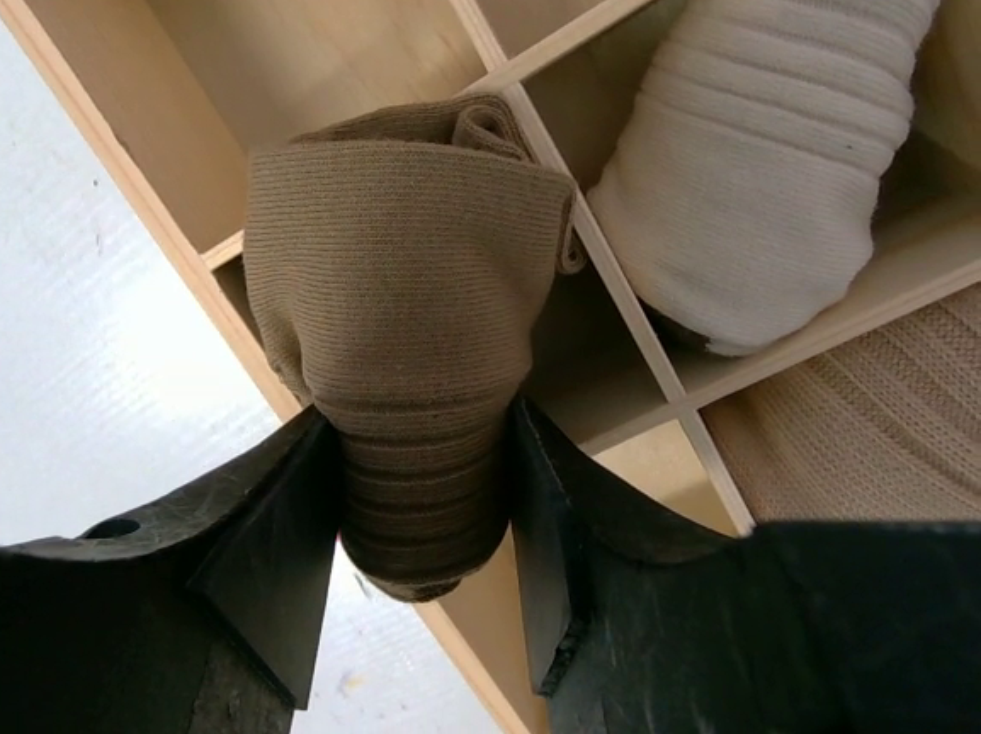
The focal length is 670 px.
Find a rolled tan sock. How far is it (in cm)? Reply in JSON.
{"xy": [403, 281], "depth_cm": 10.7}
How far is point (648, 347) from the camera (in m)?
0.14
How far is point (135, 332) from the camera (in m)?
0.21
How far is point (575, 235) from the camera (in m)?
0.14
